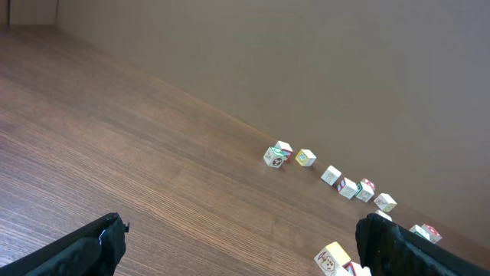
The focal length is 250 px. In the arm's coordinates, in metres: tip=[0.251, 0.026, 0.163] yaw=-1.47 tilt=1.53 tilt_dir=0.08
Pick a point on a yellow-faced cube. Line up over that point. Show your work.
Yellow-faced cube: pixel (335, 257)
Going straight down, the gripper lands: below the image
Gap right in the image ~ 0.207 m
Gap up in the image ~ 0.145 m
Image right, in the arm's axes = (cos(yaw), sin(yaw)) = (cos(-1.47), sin(-1.47)) = (0.101, -0.995)
Image up, in the arm's axes = (-sin(yaw), cos(yaw)) = (0.995, 0.101)
Move = gap right * image right + gap up * image up = 0.207 * (0.101, -0.995) + 0.145 * (0.995, 0.101) = (0.165, -0.191) m
Goal = tip + move = (0.251, 0.026) + (0.165, -0.191) = (0.416, -0.165) m
Length of the move = sqrt(0.165**2 + (-0.191)**2) = 0.252 m
Lined up before moving (within 0.02 m)? 0.252 >= 0.02, so no
